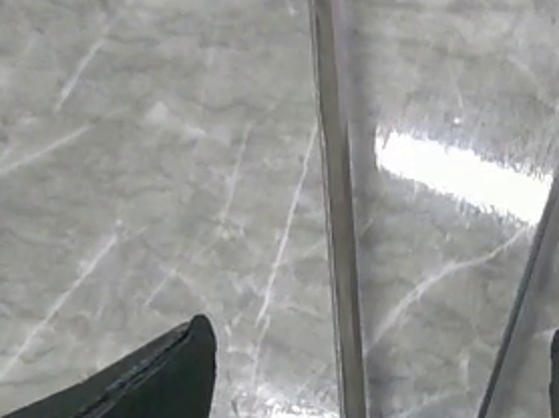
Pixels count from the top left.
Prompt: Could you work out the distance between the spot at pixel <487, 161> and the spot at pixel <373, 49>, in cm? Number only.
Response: 5

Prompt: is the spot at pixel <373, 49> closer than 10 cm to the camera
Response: no

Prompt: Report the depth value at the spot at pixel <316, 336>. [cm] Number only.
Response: 25

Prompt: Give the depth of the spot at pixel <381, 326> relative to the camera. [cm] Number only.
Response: 24

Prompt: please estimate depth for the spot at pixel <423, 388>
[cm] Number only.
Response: 24

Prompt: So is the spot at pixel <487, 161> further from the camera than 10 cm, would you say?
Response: yes

